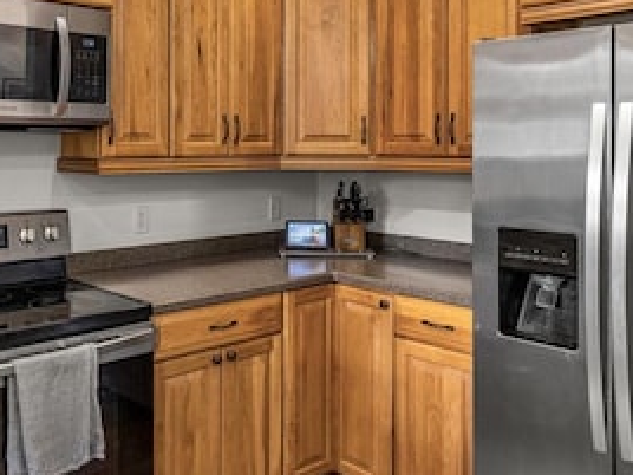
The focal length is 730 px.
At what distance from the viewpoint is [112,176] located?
2.80m

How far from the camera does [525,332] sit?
7.64 feet

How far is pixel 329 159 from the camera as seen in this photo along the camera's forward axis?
3217mm

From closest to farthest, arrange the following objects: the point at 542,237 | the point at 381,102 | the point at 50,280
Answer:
the point at 542,237 < the point at 50,280 < the point at 381,102

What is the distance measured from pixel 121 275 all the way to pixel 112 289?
0.97ft

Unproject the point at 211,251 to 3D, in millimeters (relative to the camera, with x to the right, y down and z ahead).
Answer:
(-490, 59, 3321)

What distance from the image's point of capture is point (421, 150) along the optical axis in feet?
9.97

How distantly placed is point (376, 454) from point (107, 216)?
1394 mm

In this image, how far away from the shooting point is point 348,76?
125 inches

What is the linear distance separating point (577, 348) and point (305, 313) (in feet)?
3.36

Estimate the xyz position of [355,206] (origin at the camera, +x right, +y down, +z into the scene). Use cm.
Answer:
(17, -15, 346)

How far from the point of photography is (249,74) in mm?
3042

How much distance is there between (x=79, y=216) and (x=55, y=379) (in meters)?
0.95

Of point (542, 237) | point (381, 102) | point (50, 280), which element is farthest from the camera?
point (381, 102)

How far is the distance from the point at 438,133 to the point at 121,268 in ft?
4.59

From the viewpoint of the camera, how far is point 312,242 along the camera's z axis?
3.42 meters

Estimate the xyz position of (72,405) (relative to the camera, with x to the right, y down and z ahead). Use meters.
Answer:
(-0.70, 0.48, 2.06)

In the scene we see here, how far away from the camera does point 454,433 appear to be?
2678 mm

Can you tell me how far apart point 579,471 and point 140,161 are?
1728 mm

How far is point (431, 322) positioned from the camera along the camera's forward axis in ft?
8.84

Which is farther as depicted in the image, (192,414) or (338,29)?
(338,29)

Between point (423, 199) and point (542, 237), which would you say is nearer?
point (542, 237)

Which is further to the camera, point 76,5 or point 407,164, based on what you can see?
point 407,164
